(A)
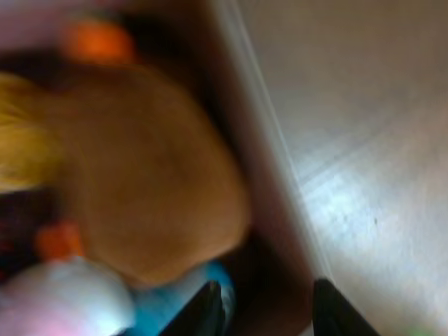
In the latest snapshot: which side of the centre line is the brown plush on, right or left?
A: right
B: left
B
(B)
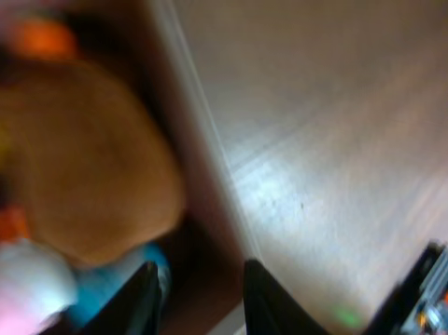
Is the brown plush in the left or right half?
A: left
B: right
A
